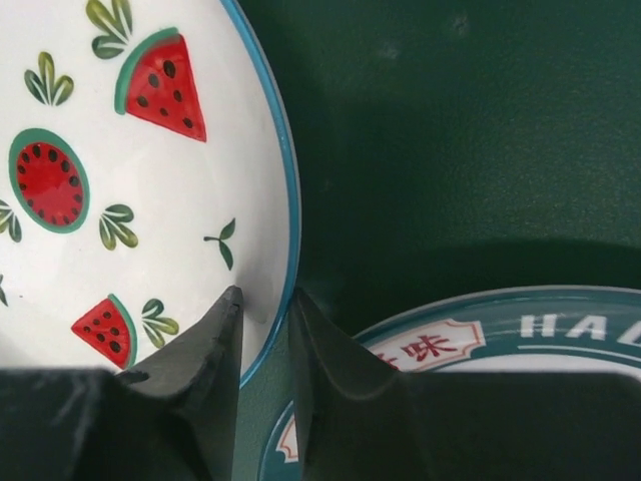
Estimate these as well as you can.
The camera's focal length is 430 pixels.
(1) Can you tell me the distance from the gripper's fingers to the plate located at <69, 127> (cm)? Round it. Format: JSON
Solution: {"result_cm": 10}
